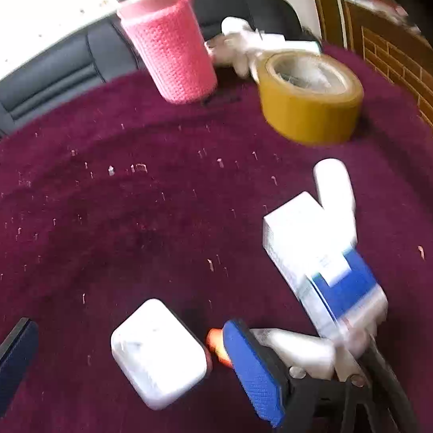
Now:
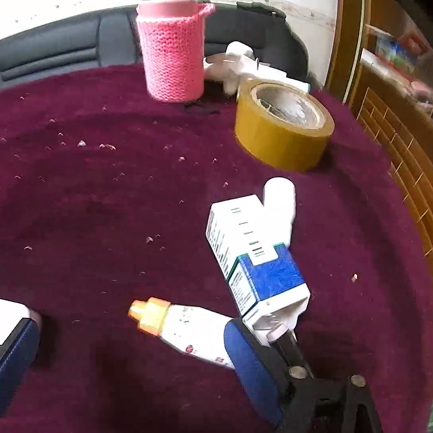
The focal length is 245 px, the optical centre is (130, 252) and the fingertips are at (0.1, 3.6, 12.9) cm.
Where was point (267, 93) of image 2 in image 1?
[282, 64]
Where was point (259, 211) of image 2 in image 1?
[320, 215]
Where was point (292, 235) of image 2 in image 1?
[357, 226]
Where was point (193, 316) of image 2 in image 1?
[272, 340]
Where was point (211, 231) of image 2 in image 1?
[269, 243]
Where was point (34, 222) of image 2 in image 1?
[84, 265]
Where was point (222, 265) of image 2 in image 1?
[289, 279]
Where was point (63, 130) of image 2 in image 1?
[88, 159]
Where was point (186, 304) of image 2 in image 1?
[260, 326]
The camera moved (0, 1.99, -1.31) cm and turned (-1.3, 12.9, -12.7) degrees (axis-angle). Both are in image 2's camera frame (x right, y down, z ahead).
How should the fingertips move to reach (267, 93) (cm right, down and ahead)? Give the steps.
Same point in image 1: (282, 64)
Lens distortion: too large to triangulate
Estimated depth ≈ 19.4 cm
Right of the camera ≈ 15.0 cm
Down from the camera ≈ -17.5 cm
Offset = (right, down, depth) - fingertips = (15.0, -17.5, 19.4) - (0.1, 3.6, 12.9) = (14.9, -21.1, 6.5) cm
Would closing now pinch that exact spot? no
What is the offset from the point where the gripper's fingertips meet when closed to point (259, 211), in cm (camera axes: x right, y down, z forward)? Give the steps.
Same point in image 1: (320, 215)
Lens distortion: too large to triangulate
Estimated depth ≈ 13.7 cm
Right of the camera ≈ 8.2 cm
Down from the camera ≈ -2.6 cm
Offset = (right, down, depth) - fingertips = (8.2, -2.6, 13.7) - (0.1, 3.6, 12.9) = (8.1, -6.2, 0.8) cm
Would closing now pinch that exact spot? no
